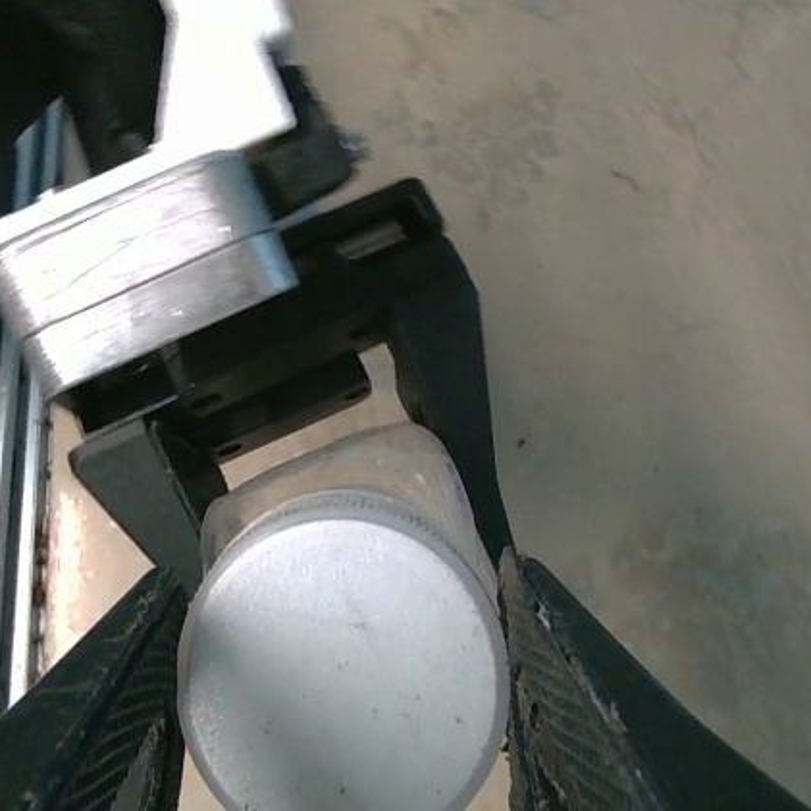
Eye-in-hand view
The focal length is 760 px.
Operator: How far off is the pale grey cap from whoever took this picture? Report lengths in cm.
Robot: 8.0
